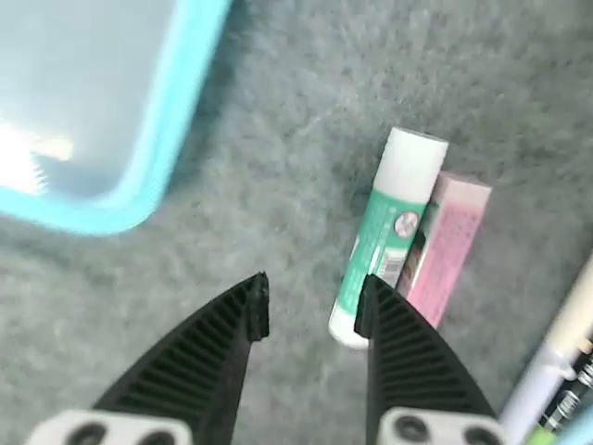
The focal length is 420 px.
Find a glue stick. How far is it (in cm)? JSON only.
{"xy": [389, 223], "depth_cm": 14.4}
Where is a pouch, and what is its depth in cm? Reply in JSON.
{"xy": [181, 88], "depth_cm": 14.6}
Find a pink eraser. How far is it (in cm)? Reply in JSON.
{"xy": [453, 236], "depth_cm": 15.2}
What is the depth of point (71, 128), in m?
0.15
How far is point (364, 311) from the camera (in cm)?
12.0
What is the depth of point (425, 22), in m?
0.15
